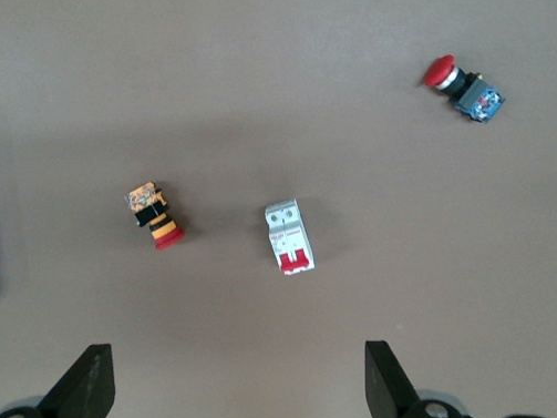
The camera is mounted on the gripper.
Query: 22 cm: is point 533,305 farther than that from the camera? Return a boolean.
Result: true
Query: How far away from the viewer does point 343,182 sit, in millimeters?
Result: 505 mm
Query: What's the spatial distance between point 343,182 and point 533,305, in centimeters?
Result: 28.9 cm
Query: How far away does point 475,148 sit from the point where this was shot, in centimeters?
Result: 48.9 cm
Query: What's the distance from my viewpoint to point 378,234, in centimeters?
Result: 52.2 cm
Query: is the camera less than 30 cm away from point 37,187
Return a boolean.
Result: false
